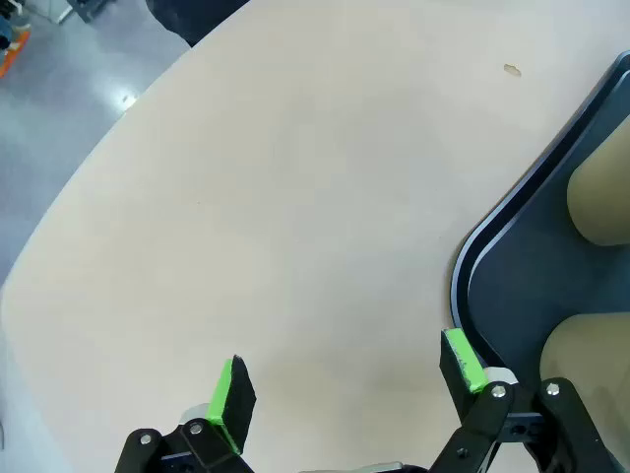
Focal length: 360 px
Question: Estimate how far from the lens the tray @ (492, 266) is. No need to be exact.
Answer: In camera coordinates, the tray @ (492, 266) has a depth of 9 inches.

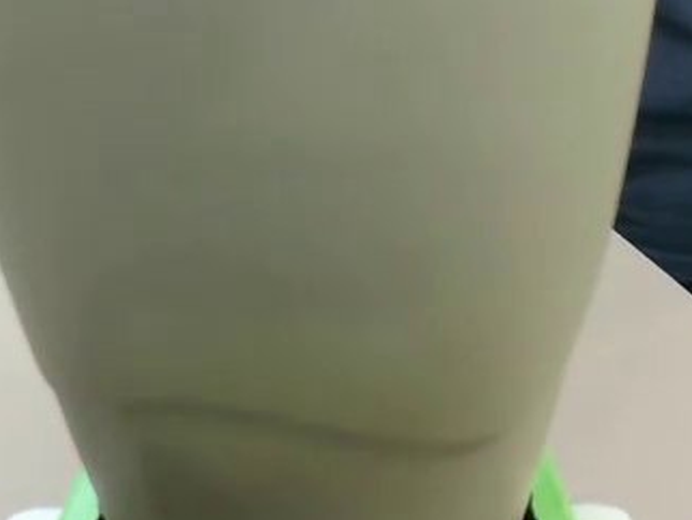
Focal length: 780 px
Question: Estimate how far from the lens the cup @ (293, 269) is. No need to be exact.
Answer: In camera coordinates, the cup @ (293, 269) has a depth of 2 inches.

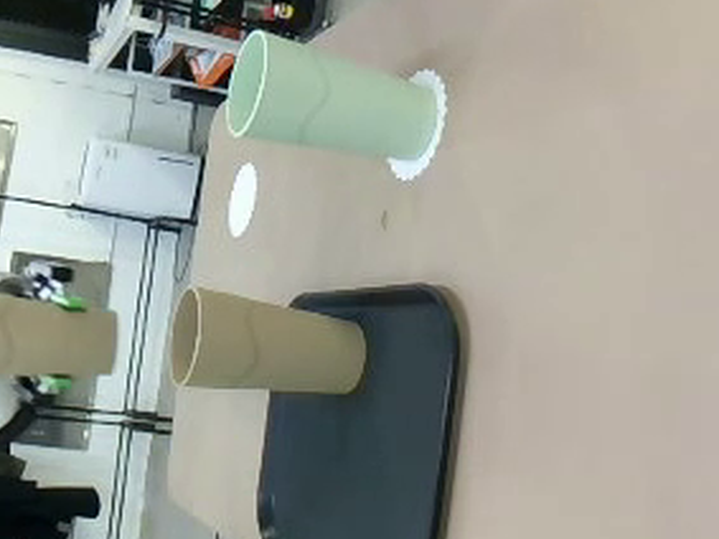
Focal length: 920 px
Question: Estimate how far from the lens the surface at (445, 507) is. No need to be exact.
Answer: In camera coordinates, the surface at (445, 507) has a depth of 26 inches.

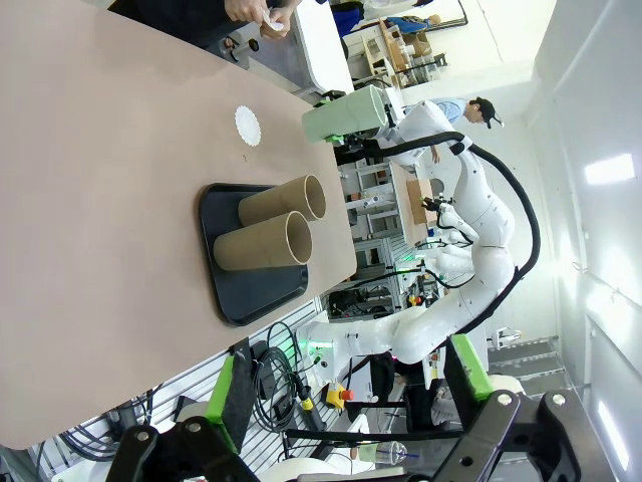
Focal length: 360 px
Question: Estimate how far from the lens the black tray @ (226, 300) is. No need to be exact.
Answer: In camera coordinates, the black tray @ (226, 300) has a depth of 24 inches.

